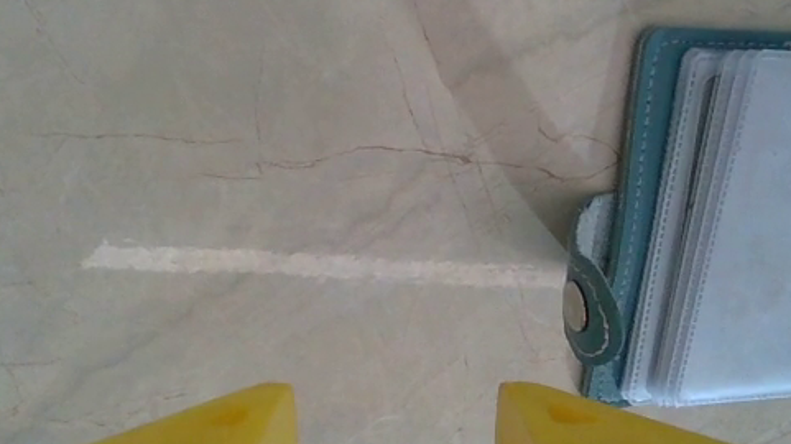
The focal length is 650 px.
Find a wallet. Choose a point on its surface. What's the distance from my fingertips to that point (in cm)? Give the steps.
Where the fingertips would meet: pixel (395, 415), depth ~ 9.3 cm
Wallet: pixel (749, 267), depth ~ 16.4 cm
Ahead = object depth - fingertip depth = 16.4 - 9.3 = 7.1 cm
Right of the fingertips ~ 9.1 cm
Down from the fingertips ~ -1.1 cm
Total distance = sqrt(ahead**2 + right**2 + down**2) = sqrt(7.1**2 + 9.1**2 + (-1.1)**2) = 11.6 cm
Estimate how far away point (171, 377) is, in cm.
14.8
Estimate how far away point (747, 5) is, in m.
0.15
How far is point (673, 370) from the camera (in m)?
0.17
